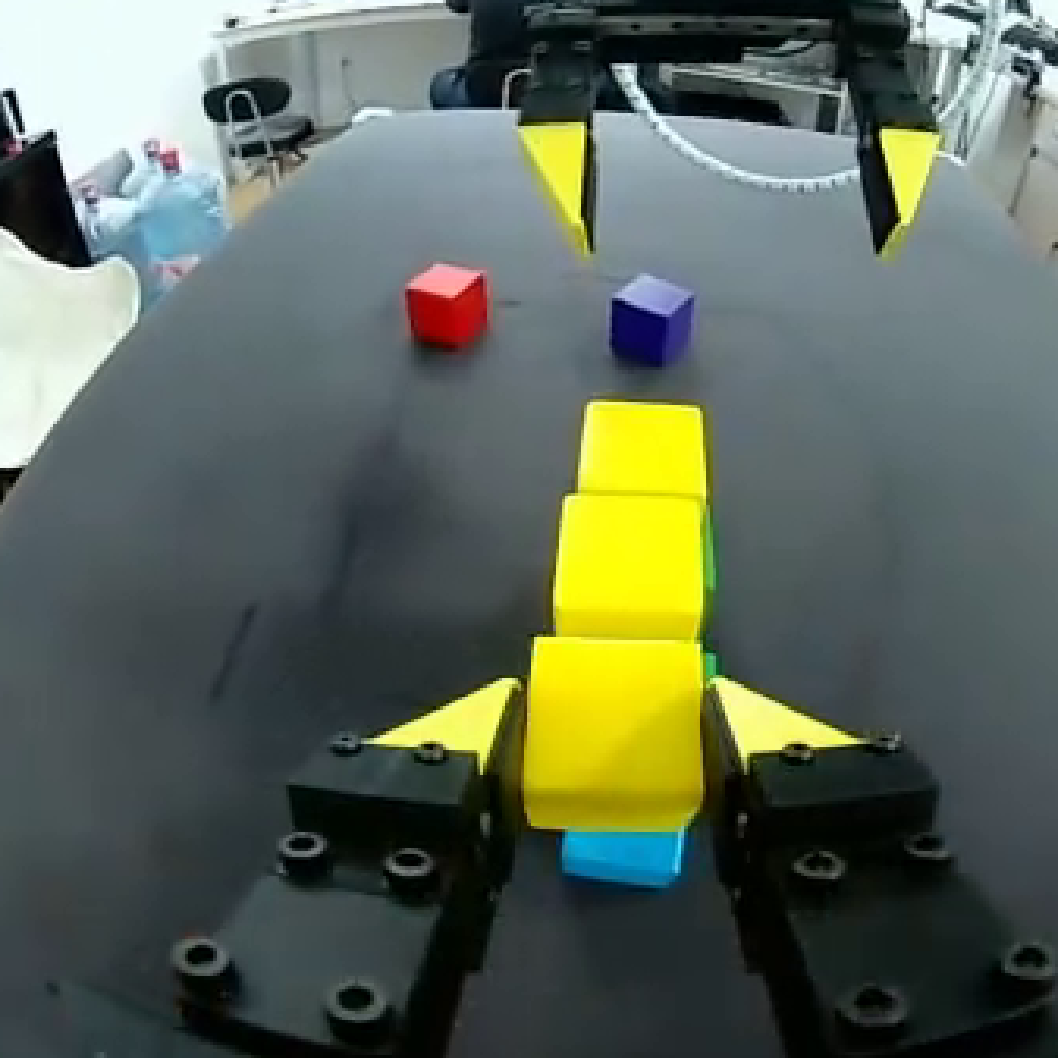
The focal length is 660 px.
**Someone meant to say 'the right one' of the purple cube at (654, 312) and the red cube at (450, 296), as the camera sees them, but said 'the left one' by mistake. Which did they intend, the red cube at (450, 296) or the purple cube at (654, 312)? Format: JSON**
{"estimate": "the purple cube"}

**Under the convention that brightness falls off with distance from the lens in a depth image, which object shows up more dimly, the purple cube at (654, 312) or the end yellow cube at (638, 447)? Format: JSON**
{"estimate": "the purple cube"}

**A robot ignoring depth compares the image sizes of the blue cube at (638, 861) and the purple cube at (654, 312). Would it underestimate or overestimate the true size of the blue cube at (638, 861) relative to the purple cube at (654, 312)? Format: JSON**
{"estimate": "overestimate"}

**If both were identical tools, which would look smaller to this wrist camera, the blue cube at (638, 861) or the red cube at (450, 296)? Format: JSON**
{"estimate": "the red cube"}

**If you're looking at the red cube at (450, 296) in the image and want to look at the blue cube at (638, 861) next, which way do you shift your gaze, left or right? Format: JSON**
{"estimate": "right"}

